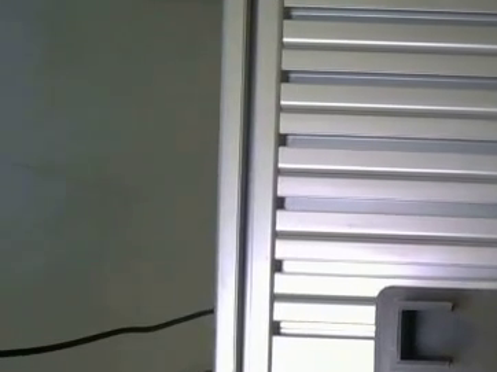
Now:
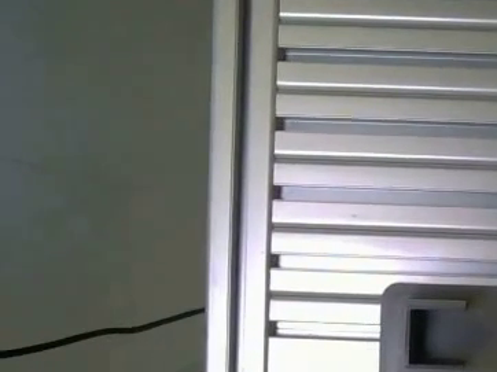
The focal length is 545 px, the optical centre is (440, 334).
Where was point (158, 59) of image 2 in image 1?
[163, 67]
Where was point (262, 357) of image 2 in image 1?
[267, 355]
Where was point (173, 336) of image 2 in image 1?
[177, 338]
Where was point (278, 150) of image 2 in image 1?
[281, 164]
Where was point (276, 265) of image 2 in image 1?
[280, 270]
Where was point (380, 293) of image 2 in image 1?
[375, 295]
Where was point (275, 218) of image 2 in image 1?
[278, 227]
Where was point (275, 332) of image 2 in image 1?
[278, 332]
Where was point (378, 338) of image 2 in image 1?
[373, 336]
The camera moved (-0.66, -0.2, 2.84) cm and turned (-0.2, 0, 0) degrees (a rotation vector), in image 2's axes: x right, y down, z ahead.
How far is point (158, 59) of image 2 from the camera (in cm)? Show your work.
Same point in image 1: (163, 67)
Lens distortion: small
Corrected for the turn = (163, 67) rotated by (0.2, 0, 0) degrees = (163, 65)
Disparity in y = 65 - 59 = 6 px, too small to triangulate
Depth: about 113.8 cm
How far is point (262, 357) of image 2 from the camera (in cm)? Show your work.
Same point in image 1: (267, 355)
Lens distortion: small
Corrected for the turn = (267, 355) rotated by (0.2, 0, 0) degrees = (267, 353)
Disparity in x = 267 - 262 = 5 px, too small to triangulate
Depth: about 32.1 cm
